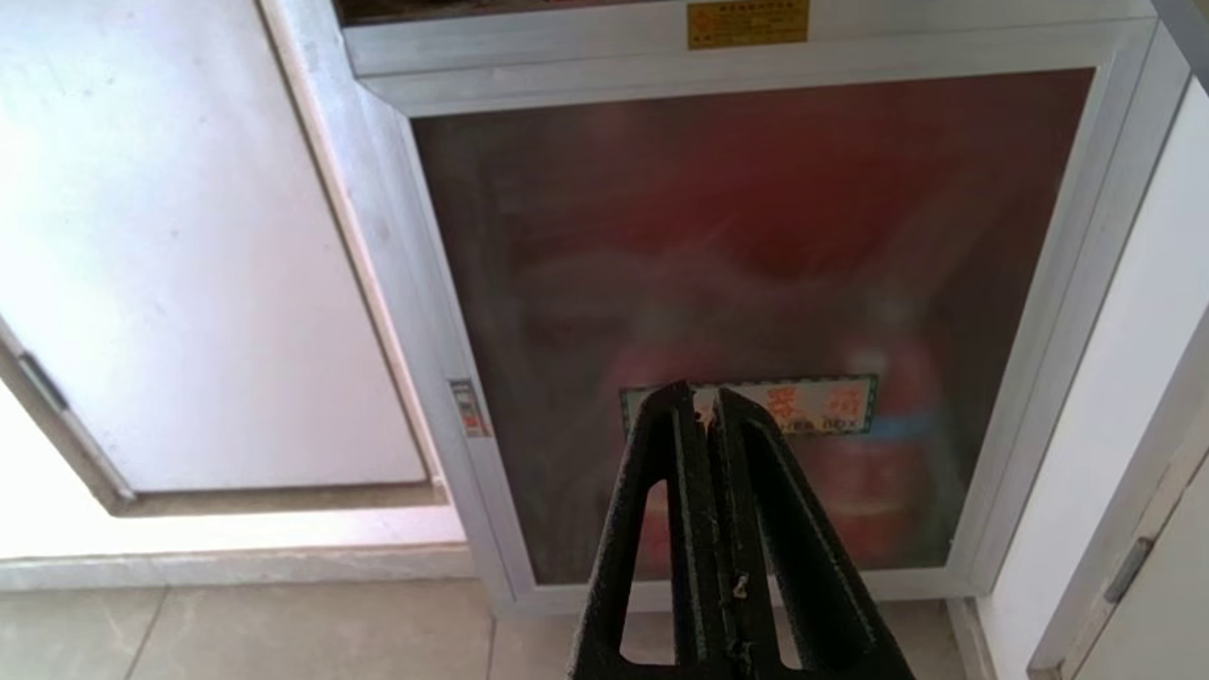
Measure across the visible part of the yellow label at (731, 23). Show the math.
True size ≈ 9.2 cm
Opposite edges: (688, 26), (807, 18)
Size in the image = √((807 - 688)² + (26 - 18)²) = 119 px
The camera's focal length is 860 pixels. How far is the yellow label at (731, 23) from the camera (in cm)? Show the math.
Distance = focal length × true size / size in the image = 860 × 9.2 / 119 = 66.5 cm
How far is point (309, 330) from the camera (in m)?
1.15
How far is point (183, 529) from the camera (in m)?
1.40
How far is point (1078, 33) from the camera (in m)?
0.66
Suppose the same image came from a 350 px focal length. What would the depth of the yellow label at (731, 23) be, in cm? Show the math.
Distance = focal length × true size / size in the image = 350 × 9.2 / 119 = 27.1 cm
